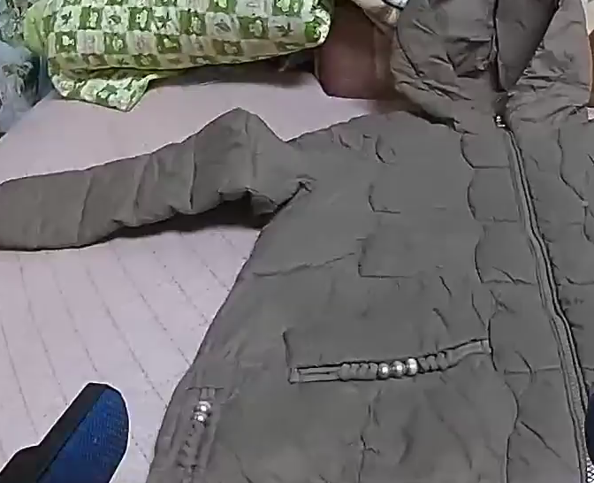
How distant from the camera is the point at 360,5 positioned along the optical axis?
2.413 ft

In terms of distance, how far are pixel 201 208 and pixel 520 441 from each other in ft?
1.15

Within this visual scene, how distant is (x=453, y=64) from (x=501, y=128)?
0.13m

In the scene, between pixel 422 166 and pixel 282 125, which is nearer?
pixel 422 166

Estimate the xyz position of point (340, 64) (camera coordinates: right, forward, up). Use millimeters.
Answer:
(66, 830, 280)

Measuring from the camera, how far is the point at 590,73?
0.62 m

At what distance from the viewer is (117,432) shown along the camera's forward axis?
11.0cm

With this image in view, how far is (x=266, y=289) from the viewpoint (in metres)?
0.42

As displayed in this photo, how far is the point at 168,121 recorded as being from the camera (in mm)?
772

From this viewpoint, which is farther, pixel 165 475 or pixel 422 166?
pixel 422 166

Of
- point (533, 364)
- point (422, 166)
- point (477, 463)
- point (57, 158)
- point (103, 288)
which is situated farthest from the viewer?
point (57, 158)

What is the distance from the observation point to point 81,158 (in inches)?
28.15

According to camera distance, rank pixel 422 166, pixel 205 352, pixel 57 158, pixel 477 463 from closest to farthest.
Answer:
pixel 477 463 < pixel 205 352 < pixel 422 166 < pixel 57 158

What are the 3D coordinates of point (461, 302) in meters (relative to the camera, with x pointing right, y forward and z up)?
(0.122, 0.391, -0.046)

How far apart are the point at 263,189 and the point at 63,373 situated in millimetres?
243

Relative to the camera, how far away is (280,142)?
0.56 meters

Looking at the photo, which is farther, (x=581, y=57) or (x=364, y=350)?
(x=581, y=57)

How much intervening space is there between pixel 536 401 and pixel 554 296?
108mm

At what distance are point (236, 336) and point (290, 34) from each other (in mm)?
497

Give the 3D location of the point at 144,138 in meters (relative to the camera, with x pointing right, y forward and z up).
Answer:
(-0.218, 0.742, 0.144)

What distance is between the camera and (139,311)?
18.16 inches

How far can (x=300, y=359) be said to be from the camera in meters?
0.37

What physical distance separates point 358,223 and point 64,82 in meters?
0.64
